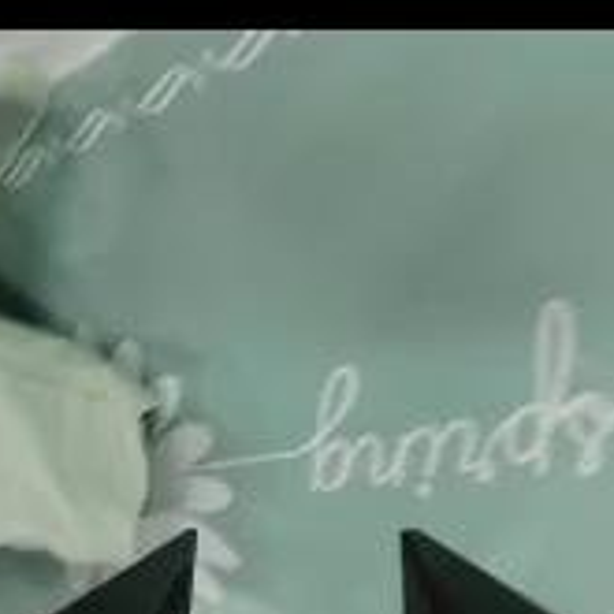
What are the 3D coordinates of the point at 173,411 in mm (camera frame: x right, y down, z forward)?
(-46, 36, 292)

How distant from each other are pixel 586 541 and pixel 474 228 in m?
0.087

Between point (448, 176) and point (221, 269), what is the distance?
0.264 ft

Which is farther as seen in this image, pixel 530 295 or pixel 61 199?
pixel 61 199

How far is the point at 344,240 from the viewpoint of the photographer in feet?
0.793

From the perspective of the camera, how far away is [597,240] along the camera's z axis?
205 mm

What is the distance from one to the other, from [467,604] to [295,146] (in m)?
0.141

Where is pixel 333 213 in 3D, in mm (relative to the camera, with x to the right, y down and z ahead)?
(7, -26, 242)

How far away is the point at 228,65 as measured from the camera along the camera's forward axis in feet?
0.821

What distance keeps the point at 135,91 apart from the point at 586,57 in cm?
13.6

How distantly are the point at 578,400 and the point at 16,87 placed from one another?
21.1 cm

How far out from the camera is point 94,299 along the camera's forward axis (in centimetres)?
30.1

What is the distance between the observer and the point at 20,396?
277mm

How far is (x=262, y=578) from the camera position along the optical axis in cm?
28.6

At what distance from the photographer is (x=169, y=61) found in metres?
0.261

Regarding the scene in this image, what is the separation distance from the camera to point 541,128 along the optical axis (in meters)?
0.207

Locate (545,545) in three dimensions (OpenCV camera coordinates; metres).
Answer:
(0.065, 0.065, 0.228)

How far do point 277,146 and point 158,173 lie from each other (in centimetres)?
4.6

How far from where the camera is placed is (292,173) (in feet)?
0.808
